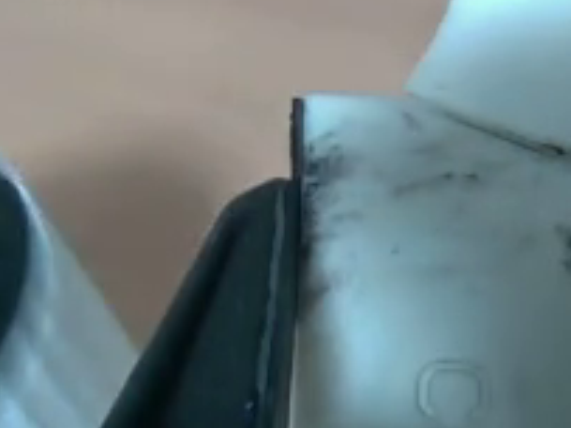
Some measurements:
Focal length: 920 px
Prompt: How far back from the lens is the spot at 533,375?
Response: 4.4 in

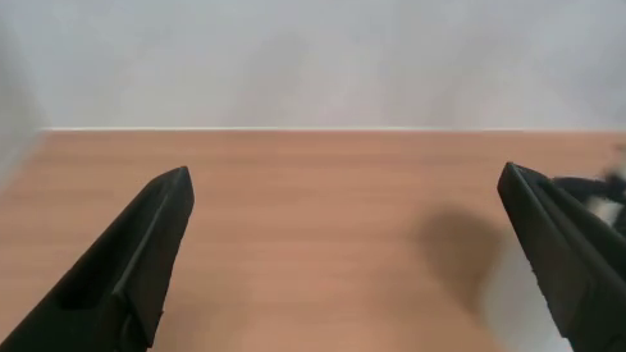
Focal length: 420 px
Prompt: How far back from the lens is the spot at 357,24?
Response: 32.8 in

